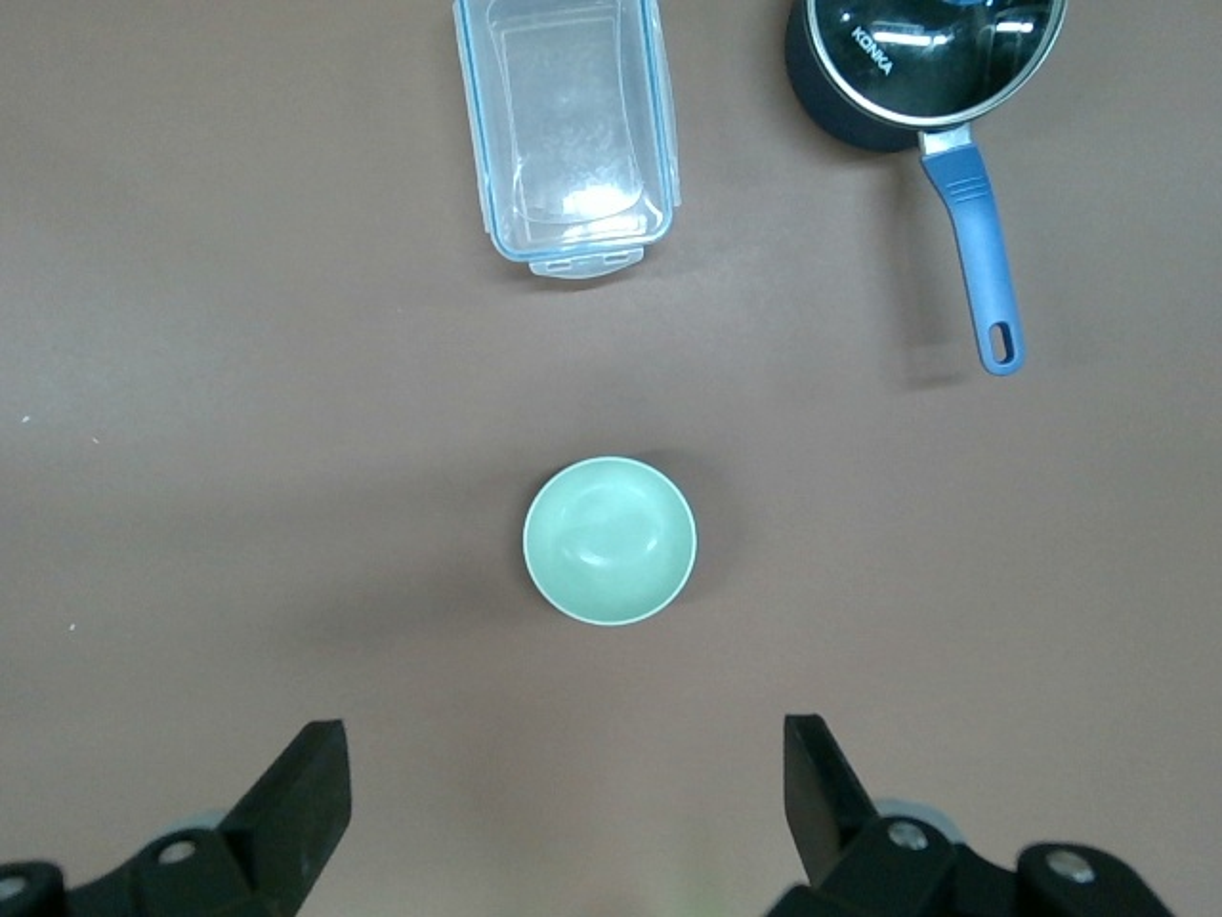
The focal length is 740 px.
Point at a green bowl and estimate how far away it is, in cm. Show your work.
Position in the image: (611, 541)
Edges: (524, 541), (695, 541)
Size in the image = 695 − 524 = 171 px
Actual size ≈ 13.7 cm
Distance = focal length × actual size ÷ size in the image = 740 × 13.7 ÷ 171 = 59.3 cm
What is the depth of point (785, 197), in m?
0.58
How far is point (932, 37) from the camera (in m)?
0.49
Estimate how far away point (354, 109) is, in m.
0.57
